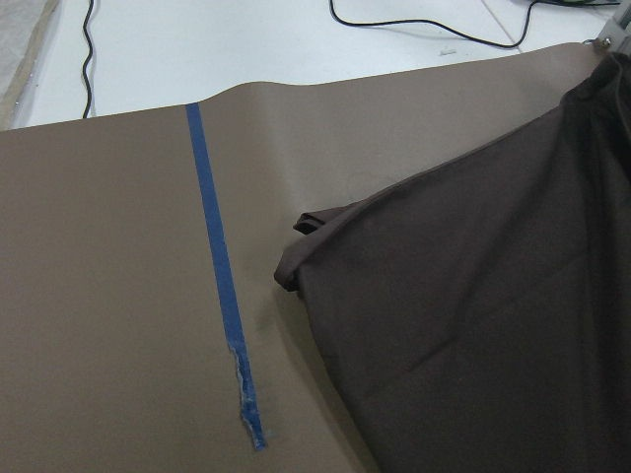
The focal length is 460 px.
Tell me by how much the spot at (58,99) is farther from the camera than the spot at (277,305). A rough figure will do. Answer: approximately 22 cm
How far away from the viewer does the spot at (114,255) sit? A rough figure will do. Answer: approximately 29 cm
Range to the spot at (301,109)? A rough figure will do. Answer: approximately 36 cm
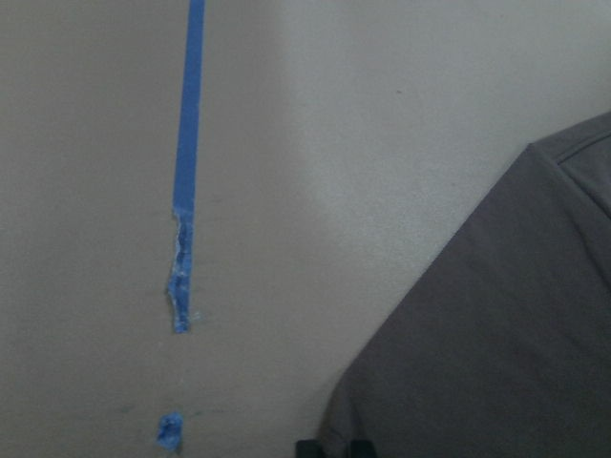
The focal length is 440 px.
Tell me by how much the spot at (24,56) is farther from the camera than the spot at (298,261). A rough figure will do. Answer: approximately 5 cm
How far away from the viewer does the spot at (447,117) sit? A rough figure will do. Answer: approximately 26 cm
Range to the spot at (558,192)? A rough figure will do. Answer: approximately 24 cm
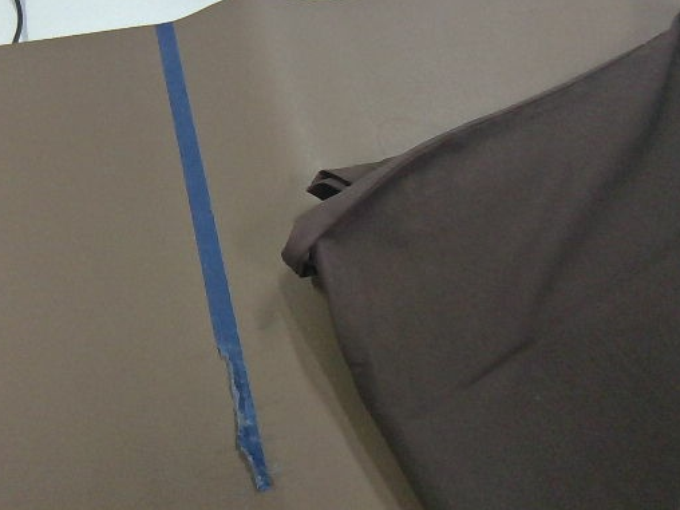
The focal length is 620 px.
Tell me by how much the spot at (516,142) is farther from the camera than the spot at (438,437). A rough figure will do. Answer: approximately 8 cm
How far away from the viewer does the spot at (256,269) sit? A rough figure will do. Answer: approximately 28 cm
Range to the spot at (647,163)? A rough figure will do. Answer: approximately 33 cm
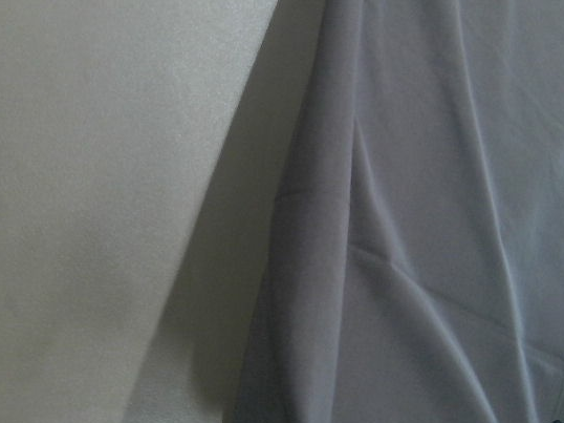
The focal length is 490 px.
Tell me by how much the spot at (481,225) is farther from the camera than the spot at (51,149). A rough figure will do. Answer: approximately 13 cm
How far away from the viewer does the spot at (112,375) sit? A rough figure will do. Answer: approximately 17 cm
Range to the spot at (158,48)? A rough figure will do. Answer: approximately 19 cm
